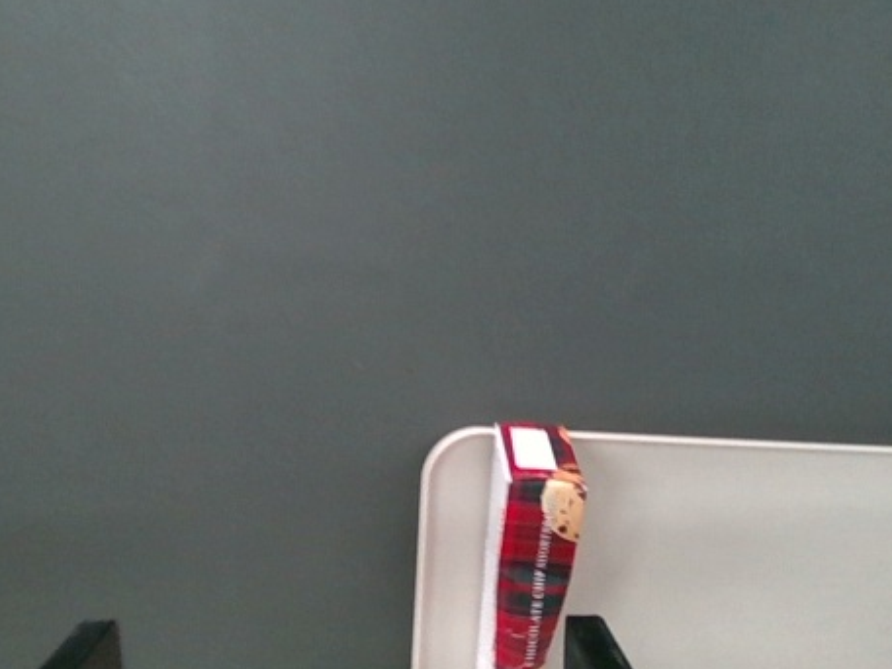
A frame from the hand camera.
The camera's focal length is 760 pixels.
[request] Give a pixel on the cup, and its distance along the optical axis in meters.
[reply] not in view
[request] Locate the tray and estimate the distance from the camera (meters).
[reply] 801,583, 0.477 m
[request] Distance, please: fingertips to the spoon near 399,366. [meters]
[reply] no spoon in view
